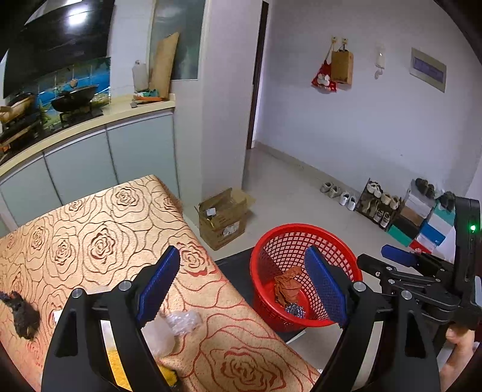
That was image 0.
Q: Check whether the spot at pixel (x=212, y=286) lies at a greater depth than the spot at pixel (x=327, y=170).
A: No
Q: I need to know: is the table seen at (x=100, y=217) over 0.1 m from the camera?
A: Yes
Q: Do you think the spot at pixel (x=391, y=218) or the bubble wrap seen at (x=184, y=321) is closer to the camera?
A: The bubble wrap seen at (x=184, y=321)
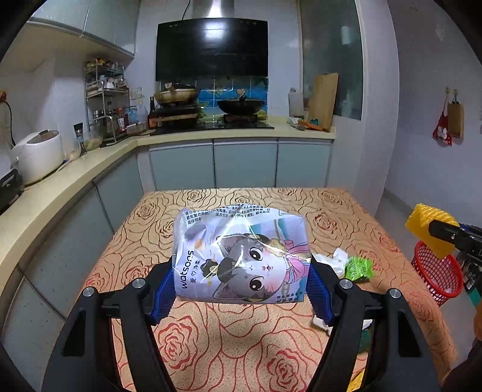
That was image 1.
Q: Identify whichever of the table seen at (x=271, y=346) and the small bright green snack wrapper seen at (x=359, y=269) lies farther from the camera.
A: The small bright green snack wrapper
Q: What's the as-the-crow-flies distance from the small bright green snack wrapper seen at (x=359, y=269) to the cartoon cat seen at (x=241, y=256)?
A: 0.268 m
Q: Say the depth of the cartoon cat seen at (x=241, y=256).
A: 0.089 m
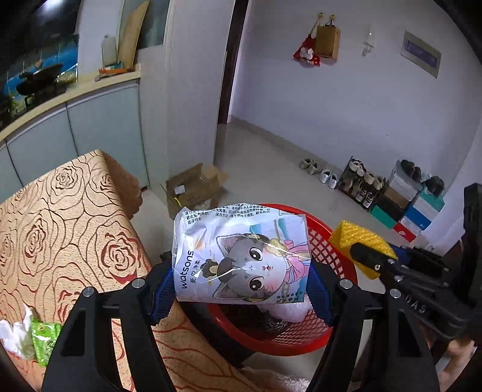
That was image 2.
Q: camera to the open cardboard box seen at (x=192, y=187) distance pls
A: 0.921 m
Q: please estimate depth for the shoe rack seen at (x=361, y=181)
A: 1.335 m
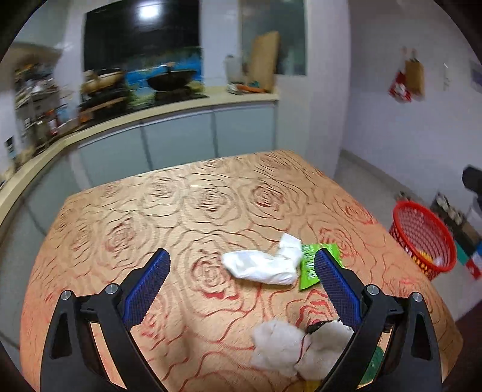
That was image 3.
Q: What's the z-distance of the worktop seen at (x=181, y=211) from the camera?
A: 0.295 m
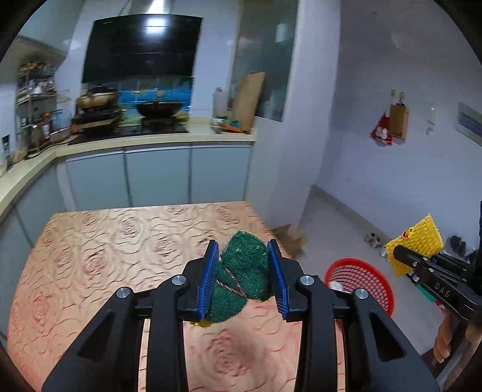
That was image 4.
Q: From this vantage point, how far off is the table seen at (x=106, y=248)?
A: 0.320 m
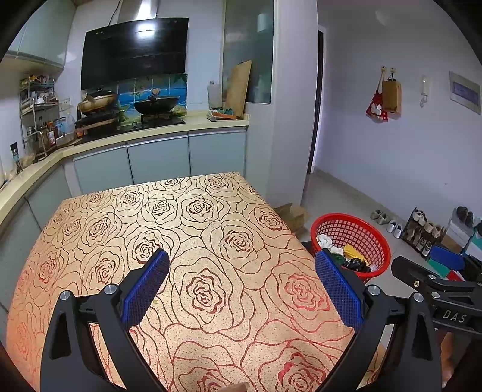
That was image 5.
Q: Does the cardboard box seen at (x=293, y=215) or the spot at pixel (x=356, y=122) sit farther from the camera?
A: The spot at pixel (x=356, y=122)
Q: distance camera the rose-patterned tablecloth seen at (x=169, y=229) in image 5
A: 0.356 m
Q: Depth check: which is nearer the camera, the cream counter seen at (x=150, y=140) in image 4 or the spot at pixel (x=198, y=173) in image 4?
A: The cream counter seen at (x=150, y=140) in image 4
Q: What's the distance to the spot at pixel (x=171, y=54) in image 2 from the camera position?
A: 0.497 m
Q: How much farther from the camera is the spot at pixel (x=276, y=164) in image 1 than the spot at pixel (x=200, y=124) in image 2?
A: 0.214 m
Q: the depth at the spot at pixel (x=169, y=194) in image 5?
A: 0.479 m
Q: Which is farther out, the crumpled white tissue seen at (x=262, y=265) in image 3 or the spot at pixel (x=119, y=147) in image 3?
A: The spot at pixel (x=119, y=147) in image 3
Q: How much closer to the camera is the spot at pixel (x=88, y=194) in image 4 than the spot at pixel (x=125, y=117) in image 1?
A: 0.276 m
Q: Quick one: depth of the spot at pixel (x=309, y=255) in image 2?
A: 0.092 m
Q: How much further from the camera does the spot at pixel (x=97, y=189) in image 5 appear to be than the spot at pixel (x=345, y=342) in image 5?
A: 0.695 m
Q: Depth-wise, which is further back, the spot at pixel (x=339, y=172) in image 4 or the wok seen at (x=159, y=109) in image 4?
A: The spot at pixel (x=339, y=172) in image 4
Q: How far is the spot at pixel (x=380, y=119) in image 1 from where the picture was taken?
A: 0.718 m
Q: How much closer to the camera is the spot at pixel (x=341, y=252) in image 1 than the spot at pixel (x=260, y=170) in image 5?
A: 0.821 m
